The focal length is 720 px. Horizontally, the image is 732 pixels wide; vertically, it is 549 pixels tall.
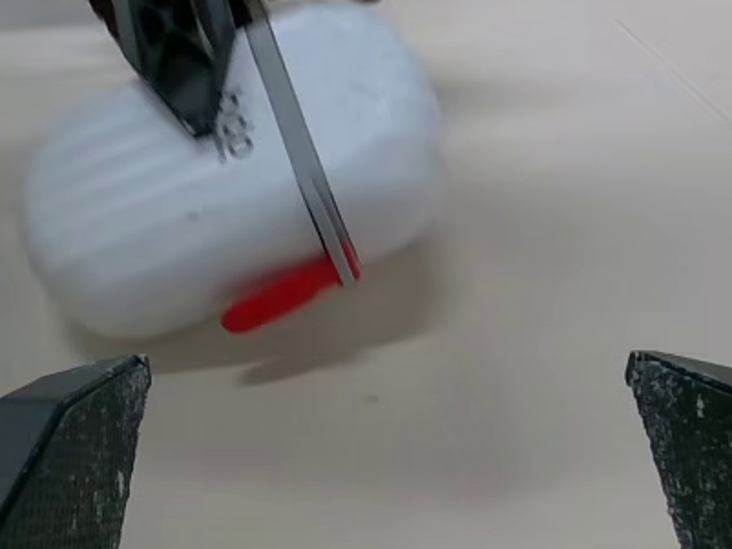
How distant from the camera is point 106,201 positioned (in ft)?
0.54

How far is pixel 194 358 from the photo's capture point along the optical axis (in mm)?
183

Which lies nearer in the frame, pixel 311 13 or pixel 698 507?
pixel 698 507

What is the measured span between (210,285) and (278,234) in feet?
0.07

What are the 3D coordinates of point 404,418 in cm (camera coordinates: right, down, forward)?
(0.9, 3.4, 16.9)

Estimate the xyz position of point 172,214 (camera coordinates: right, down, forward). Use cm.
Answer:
(-4.4, -1.4, 16.0)

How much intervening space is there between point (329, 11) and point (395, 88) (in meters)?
0.03

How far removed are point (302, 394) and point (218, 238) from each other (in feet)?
0.14

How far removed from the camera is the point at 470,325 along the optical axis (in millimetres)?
195

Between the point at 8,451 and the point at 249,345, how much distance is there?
12.3 centimetres

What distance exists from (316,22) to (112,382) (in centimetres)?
11.4

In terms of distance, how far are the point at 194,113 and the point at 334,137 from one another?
0.106ft

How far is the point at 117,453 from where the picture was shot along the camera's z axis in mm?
86

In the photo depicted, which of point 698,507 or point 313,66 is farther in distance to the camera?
point 313,66

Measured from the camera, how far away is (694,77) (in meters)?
0.34

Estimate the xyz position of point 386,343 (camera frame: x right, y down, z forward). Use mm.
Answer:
(5, 18, 190)

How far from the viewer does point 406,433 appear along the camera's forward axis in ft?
0.54

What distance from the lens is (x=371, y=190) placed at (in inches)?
6.41

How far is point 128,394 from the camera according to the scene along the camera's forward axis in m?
0.09

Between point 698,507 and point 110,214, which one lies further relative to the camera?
point 110,214

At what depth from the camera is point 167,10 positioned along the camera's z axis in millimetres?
167
